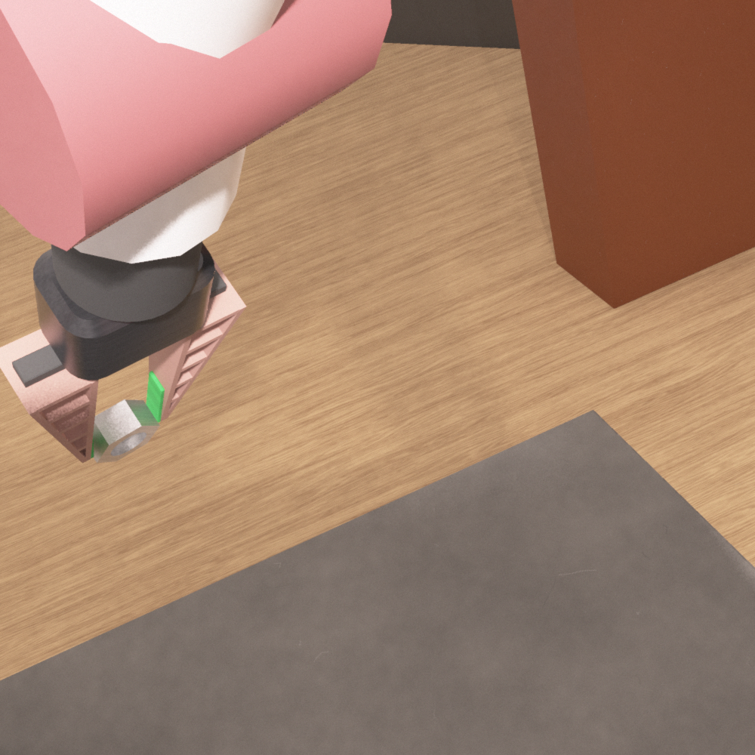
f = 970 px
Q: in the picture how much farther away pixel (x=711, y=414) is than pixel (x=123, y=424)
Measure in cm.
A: About 116.3 cm
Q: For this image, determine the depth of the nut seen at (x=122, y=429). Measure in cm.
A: About 49.2 cm
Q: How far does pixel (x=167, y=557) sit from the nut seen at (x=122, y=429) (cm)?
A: About 128.0 cm
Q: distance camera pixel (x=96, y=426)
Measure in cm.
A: About 49.1 cm
